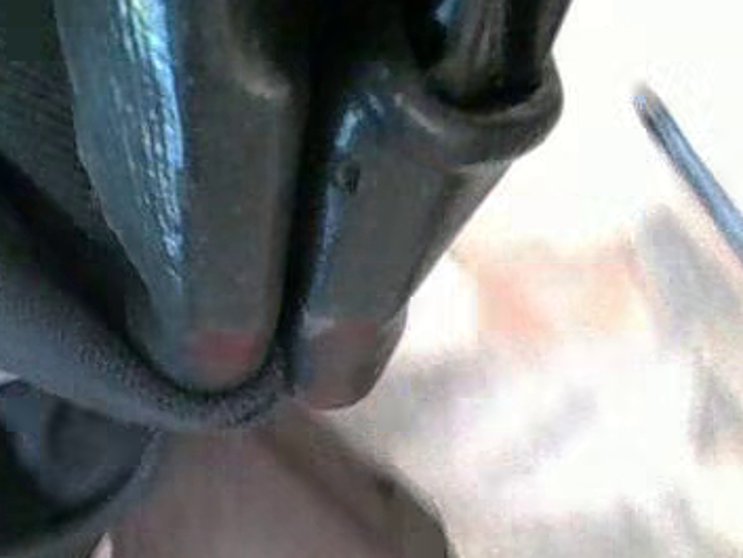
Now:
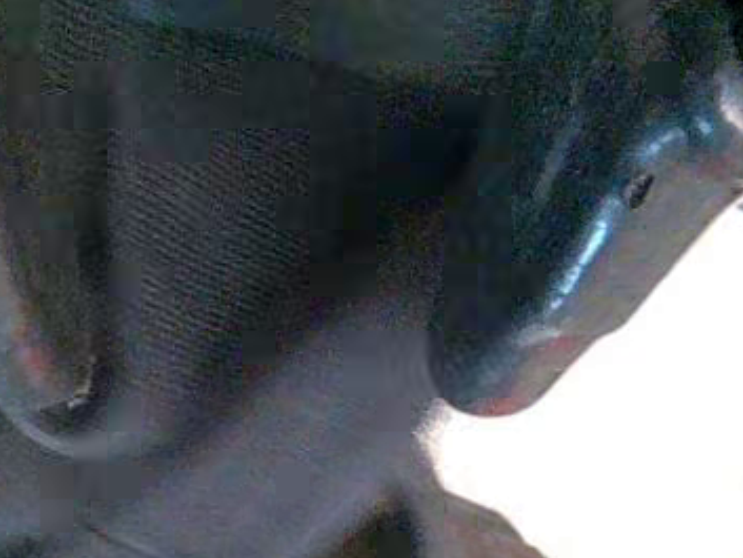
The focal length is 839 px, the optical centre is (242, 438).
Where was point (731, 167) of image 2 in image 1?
on the gripper
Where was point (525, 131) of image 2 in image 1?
on the gripper
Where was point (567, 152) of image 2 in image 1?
on the gripper
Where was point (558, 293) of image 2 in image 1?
on the gripper
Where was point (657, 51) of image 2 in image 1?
on the gripper
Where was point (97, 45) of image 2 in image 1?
out of view
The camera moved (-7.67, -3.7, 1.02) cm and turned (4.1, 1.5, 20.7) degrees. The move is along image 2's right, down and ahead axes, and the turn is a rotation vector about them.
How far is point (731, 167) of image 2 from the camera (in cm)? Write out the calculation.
Same point in image 1: it moves with the camera, so can't triangulate
Depth ≈ 5.7 cm
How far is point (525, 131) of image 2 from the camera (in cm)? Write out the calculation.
Same point in image 1: it moves with the camera, so can't triangulate
Depth ≈ 7.2 cm
